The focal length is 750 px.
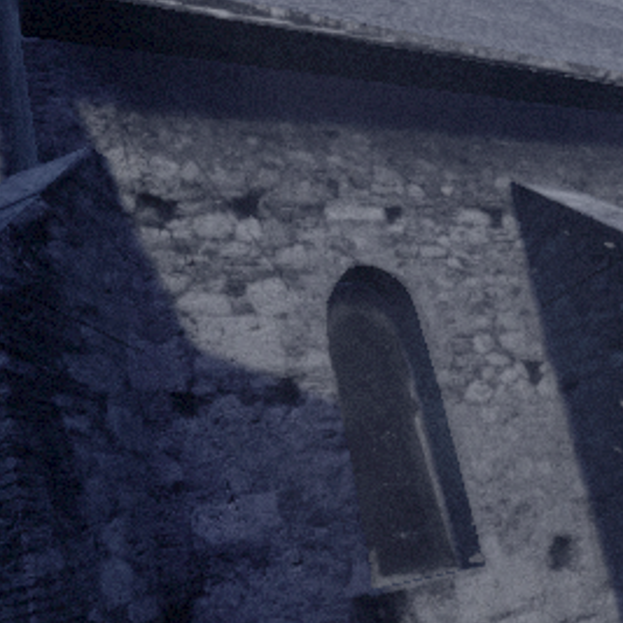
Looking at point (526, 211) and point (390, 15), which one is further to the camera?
point (390, 15)

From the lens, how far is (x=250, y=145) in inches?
252

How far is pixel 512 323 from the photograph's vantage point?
6.70m

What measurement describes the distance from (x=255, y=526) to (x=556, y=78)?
5.05 m

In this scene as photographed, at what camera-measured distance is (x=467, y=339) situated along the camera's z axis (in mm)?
6450

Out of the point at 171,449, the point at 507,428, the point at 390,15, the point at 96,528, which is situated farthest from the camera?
the point at 390,15

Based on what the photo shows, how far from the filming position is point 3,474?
377 cm

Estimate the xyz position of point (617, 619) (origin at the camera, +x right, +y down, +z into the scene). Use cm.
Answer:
(264, 264, 590)

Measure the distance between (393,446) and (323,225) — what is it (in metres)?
1.92

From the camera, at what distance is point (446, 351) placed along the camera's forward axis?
6.32 m

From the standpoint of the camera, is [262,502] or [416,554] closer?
[262,502]

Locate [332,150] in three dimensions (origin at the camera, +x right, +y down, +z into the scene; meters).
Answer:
(0.21, -1.31, 6.69)

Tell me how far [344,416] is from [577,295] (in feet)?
7.66

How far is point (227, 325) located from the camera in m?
5.69

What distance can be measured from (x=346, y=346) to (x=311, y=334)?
55 centimetres

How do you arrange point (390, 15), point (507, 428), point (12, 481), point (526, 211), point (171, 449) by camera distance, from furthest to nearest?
point (390, 15)
point (526, 211)
point (507, 428)
point (171, 449)
point (12, 481)

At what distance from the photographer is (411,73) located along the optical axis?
23.1 feet

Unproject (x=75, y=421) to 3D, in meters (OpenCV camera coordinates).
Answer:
(-1.35, 0.66, 4.41)

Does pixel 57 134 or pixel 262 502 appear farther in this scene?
pixel 57 134

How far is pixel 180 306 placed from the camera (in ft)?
18.4

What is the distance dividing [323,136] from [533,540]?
3.85m

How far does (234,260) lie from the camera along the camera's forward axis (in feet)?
19.4

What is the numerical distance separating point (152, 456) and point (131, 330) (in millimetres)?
884
